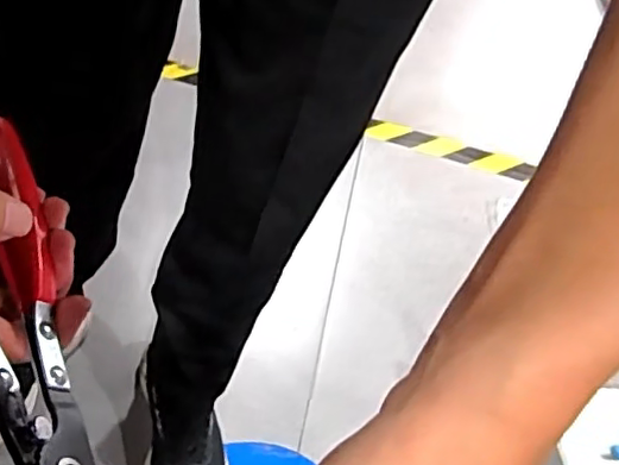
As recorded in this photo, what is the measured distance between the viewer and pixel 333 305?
1131 mm

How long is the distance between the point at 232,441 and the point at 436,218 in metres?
0.604

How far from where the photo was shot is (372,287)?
1.171m

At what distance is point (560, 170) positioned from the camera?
0.680ft

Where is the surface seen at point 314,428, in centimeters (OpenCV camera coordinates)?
(0.5, 27.1, 95.8)

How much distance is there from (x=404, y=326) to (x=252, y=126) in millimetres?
638

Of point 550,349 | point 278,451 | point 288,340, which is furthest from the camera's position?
point 288,340

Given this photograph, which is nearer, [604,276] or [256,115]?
[604,276]

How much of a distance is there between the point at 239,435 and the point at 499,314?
2.643 feet

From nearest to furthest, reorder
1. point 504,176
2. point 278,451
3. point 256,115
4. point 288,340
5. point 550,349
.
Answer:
point 550,349, point 256,115, point 278,451, point 288,340, point 504,176

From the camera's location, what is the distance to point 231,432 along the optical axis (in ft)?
3.096

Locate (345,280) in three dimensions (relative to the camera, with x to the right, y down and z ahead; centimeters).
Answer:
(5.2, 8.1, 117.1)

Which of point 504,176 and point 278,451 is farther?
point 504,176

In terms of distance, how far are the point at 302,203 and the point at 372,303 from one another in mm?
574

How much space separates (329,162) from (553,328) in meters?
0.410

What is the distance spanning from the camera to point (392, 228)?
126.9 centimetres

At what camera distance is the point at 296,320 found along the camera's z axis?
1105 millimetres

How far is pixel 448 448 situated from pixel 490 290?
0.148ft

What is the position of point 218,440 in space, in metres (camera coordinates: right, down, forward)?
(-0.116, 0.269, 0.871)

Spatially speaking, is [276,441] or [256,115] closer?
[256,115]

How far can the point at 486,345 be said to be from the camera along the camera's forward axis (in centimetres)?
18.7

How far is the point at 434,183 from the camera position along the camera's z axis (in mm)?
1377

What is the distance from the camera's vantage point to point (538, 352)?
7.13 inches
